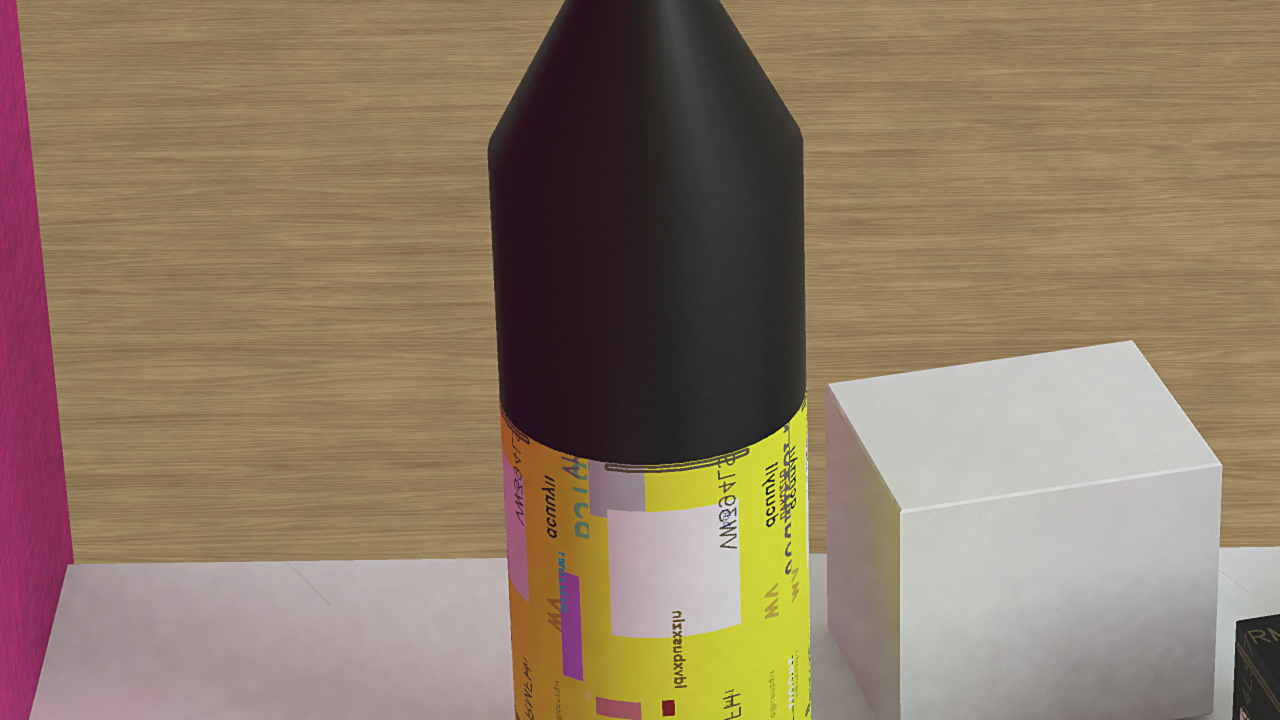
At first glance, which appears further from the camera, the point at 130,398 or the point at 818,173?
the point at 818,173

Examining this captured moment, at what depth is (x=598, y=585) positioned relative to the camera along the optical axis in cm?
128.8

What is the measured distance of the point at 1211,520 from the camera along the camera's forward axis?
1.393 meters

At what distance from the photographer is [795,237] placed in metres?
1.263

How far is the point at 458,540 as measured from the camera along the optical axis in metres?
2.717

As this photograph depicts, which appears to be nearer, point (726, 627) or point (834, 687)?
point (726, 627)

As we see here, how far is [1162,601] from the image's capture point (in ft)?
4.602

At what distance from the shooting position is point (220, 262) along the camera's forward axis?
304.5 cm

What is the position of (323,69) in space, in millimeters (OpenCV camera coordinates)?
(-230, -211, 3311)

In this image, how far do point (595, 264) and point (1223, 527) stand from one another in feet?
4.974

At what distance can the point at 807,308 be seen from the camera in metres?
2.964

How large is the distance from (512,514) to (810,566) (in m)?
0.230

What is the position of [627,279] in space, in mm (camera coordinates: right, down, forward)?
(-3, -22, 1238)

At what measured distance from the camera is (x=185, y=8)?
3.413m

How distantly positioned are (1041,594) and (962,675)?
35 millimetres

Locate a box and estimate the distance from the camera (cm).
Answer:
[1023,541], 138.0 cm

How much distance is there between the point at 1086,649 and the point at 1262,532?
1.315m

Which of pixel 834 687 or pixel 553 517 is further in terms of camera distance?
pixel 834 687
